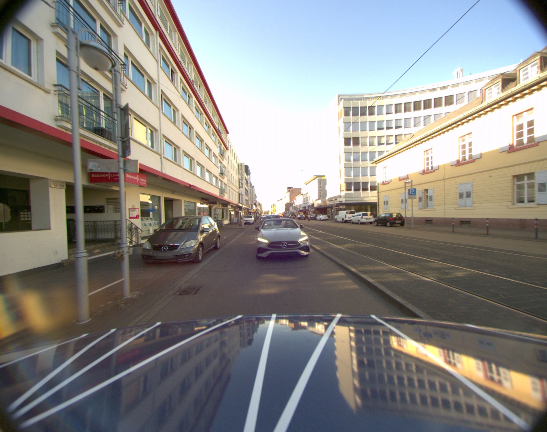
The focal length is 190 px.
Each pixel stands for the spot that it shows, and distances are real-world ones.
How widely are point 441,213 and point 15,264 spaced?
26278 mm

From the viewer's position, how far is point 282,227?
31.3 feet

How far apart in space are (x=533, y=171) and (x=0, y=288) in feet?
79.4

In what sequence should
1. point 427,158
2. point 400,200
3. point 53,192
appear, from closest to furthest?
point 53,192, point 427,158, point 400,200

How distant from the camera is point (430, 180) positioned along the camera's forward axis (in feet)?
63.7

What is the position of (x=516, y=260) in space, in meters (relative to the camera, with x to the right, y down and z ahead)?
(7.24, 1.27, 5.75)

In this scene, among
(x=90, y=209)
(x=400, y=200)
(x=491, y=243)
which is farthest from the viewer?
(x=400, y=200)

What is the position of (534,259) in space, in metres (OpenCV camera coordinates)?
(7.81, 1.25, 5.79)

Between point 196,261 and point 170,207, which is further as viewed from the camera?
point 170,207

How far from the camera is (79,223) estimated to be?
853 centimetres

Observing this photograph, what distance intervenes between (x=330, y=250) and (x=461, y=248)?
5.15 metres

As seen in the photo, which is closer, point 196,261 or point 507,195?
point 196,261

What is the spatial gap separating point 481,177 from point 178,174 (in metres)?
23.1

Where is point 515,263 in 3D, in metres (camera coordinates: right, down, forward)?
(6.85, 1.28, 5.45)

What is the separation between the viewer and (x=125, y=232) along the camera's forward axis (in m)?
8.59

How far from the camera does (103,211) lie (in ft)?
28.1

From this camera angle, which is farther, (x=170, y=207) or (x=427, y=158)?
(x=427, y=158)

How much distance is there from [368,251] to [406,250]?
1.41 m

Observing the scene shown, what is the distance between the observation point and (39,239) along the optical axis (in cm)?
538

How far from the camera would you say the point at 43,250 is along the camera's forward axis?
5453 mm

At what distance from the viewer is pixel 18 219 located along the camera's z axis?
757 centimetres

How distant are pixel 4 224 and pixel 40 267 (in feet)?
8.37

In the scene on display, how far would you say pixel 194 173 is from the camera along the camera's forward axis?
57.3 feet
